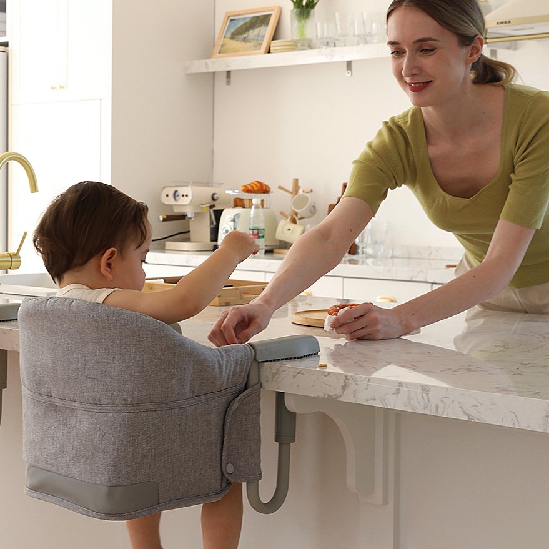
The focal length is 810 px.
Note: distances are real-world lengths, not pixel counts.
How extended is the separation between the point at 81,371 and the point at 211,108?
362cm

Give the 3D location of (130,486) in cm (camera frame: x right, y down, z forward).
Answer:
(-20, 30, 114)

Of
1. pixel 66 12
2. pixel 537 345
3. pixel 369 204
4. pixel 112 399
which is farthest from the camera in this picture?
pixel 66 12

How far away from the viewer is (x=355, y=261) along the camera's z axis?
350 centimetres

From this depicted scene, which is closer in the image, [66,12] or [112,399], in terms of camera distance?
[112,399]

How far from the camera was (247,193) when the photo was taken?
4.11 metres

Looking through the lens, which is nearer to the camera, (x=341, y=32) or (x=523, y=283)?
(x=523, y=283)

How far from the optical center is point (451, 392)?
103 centimetres

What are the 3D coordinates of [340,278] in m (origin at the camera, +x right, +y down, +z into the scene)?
(0.28, 0.02, 3.41)

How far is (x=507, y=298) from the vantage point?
1.93 m

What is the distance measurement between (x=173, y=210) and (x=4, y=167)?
932 millimetres

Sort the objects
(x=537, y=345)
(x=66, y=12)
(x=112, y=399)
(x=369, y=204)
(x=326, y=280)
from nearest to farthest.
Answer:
(x=112, y=399) → (x=537, y=345) → (x=369, y=204) → (x=326, y=280) → (x=66, y=12)

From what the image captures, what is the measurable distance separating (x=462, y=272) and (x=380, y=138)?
0.54 metres

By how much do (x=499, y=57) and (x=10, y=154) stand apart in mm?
2357

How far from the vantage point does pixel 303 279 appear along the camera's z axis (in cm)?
158

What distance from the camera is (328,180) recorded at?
4.20 m

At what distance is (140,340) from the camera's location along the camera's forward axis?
1.11 m

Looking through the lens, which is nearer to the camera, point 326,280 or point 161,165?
point 326,280

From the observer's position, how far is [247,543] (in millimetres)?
1552

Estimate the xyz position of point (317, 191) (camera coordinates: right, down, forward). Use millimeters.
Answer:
(224, -432, 4231)

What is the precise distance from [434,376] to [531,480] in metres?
0.29

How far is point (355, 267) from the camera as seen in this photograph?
3.35 meters

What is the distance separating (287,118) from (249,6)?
0.67m
